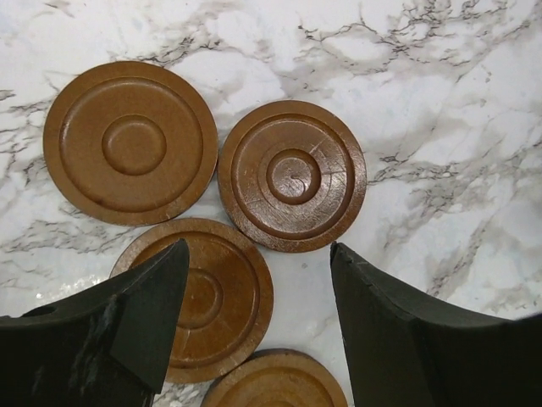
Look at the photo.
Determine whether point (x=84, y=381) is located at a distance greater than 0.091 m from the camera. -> no
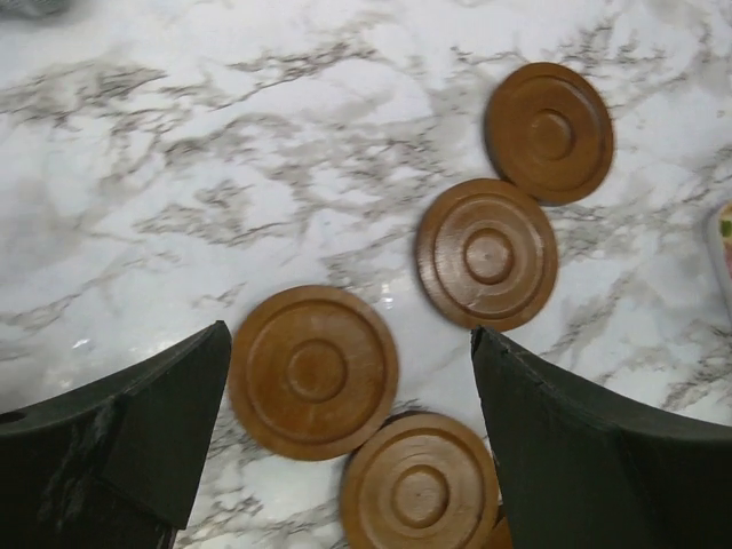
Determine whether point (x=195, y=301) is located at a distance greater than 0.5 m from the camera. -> no
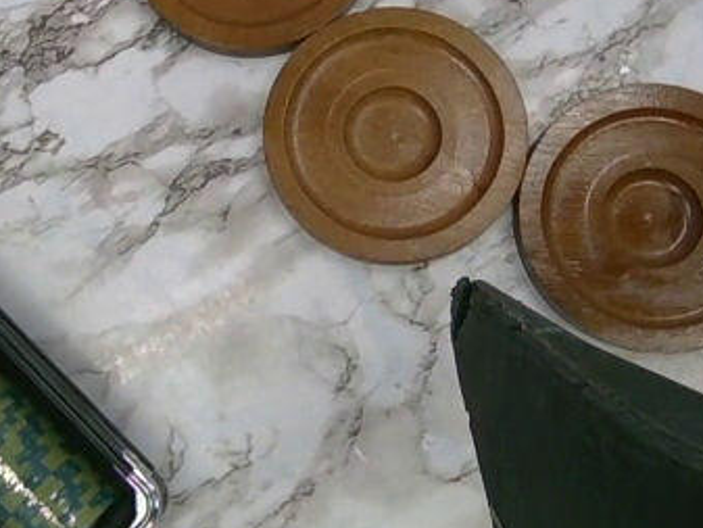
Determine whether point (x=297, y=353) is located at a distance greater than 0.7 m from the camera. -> no
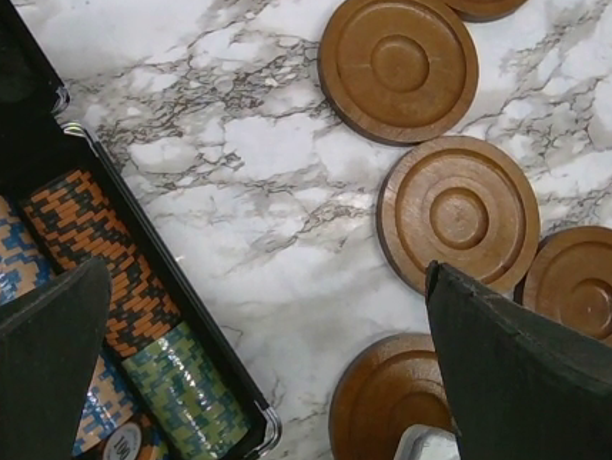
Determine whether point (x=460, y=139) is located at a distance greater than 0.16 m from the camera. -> yes
